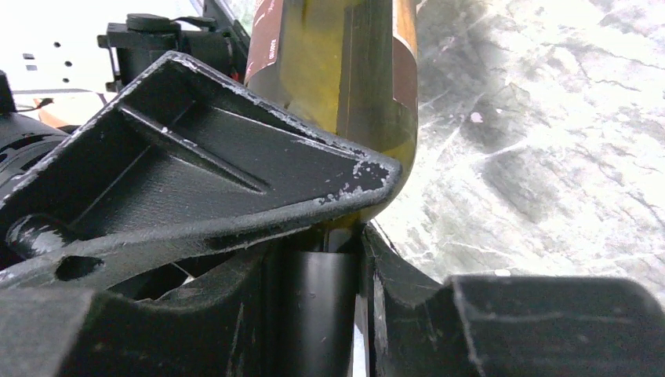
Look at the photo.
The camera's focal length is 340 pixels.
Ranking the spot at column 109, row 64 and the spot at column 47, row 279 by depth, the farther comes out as the spot at column 109, row 64.
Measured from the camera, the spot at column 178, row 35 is 0.396 m away.
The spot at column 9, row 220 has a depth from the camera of 0.079 m.
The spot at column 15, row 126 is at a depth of 0.159 m.
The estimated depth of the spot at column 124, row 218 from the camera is 0.088 m.
